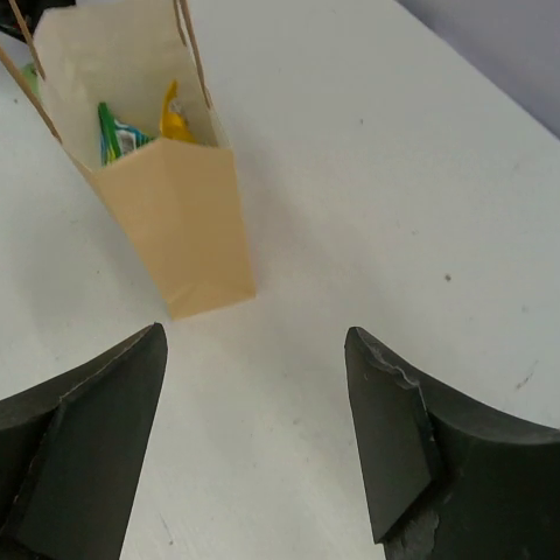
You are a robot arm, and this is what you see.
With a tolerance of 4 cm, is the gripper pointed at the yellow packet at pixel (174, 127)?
No.
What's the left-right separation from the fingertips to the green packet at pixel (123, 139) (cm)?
Looks like 11.8 cm to the left.
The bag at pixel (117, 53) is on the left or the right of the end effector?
From what I can see, left.
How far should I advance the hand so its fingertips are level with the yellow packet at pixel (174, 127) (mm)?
About 215 mm along the axis.
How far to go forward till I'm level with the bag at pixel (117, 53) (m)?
The bag at pixel (117, 53) is 0.251 m ahead.
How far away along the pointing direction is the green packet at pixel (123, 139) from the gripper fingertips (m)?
I'd say 0.242 m.
